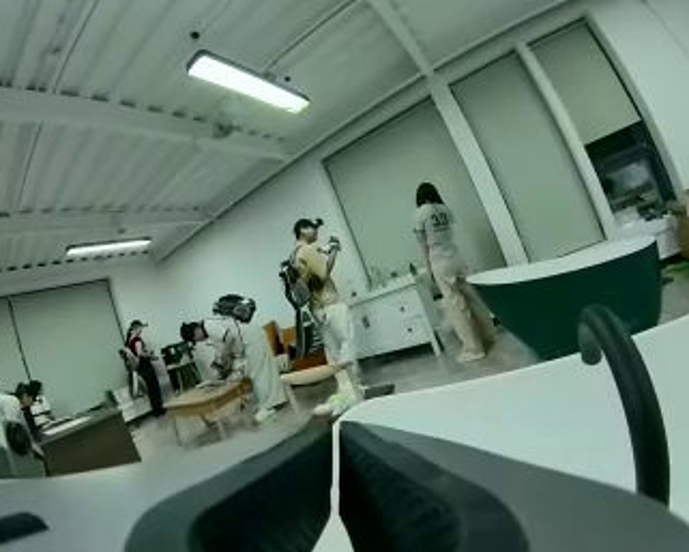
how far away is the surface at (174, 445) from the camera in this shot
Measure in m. Roughly 3.020 meters.
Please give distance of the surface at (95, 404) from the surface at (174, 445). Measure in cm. That's roughly 245.9 centimeters.
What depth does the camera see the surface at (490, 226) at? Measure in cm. It's roughly 328.6 centimeters from the lens.
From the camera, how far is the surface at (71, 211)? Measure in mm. Depth: 3119 millimeters.
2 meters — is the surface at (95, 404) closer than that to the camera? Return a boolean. false
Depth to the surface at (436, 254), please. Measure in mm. The camera is 2668 millimeters from the surface at (436, 254).
